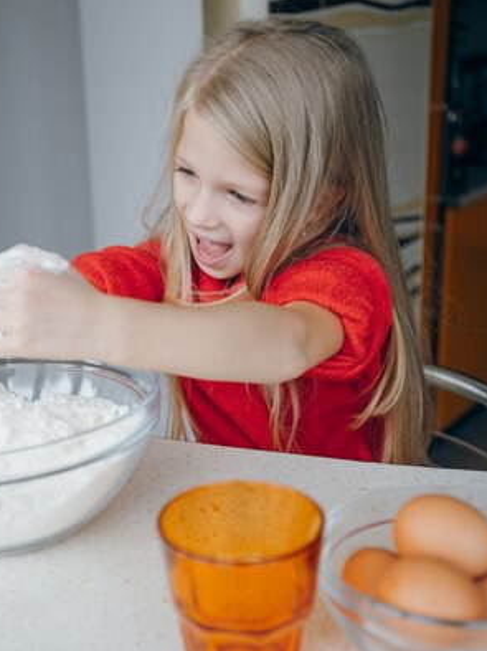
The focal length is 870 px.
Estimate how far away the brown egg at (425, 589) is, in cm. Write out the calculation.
Opposite edges: (378, 586), (486, 608)
Actual span ≈ 7.4 cm
Span in pixels = √((486 − 378)² + (608 − 586)²) = 110 px
Depth = focal length × actual span ÷ span in pixels = 870 × 7.4 ÷ 110 = 58.5 cm
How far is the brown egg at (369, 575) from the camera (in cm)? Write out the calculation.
Opposite edges: (379, 547), (356, 591)
Actual span ≈ 3.6 cm
Span in pixels = √((379 − 356)² + (591 − 547)²) = 50 px
Depth = focal length × actual span ÷ span in pixels = 870 × 3.6 ÷ 50 = 62.6 cm
